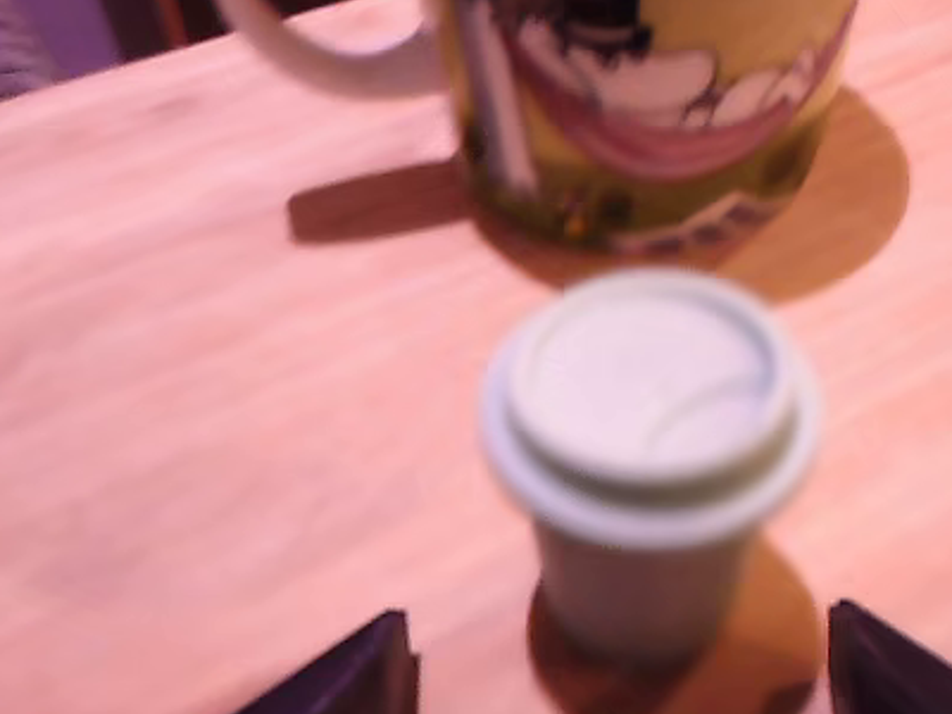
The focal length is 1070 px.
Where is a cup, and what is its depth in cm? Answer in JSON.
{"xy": [650, 405], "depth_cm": 10.8}
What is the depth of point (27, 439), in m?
0.16
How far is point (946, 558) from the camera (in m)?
0.14
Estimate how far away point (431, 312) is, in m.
0.18
